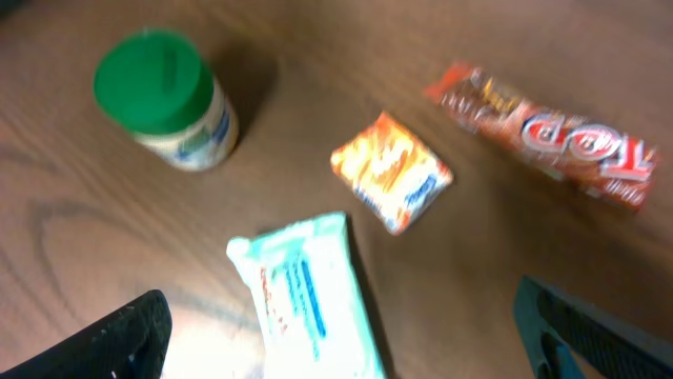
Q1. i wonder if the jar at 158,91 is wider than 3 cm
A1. Yes.

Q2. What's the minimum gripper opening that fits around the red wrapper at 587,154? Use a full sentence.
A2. The red wrapper at 587,154 measures 4.1 cm across.

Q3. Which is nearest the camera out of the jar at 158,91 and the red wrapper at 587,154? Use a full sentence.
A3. Of the red wrapper at 587,154 and the jar at 158,91, the one nearer the lens is the jar.

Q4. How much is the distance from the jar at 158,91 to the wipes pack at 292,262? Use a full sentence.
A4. distance from the jar at 158,91 to the wipes pack at 292,262 is roughly 13.1 cm

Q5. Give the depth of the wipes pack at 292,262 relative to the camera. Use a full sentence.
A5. In camera coordinates, the wipes pack at 292,262 has a depth of 22.0 cm.

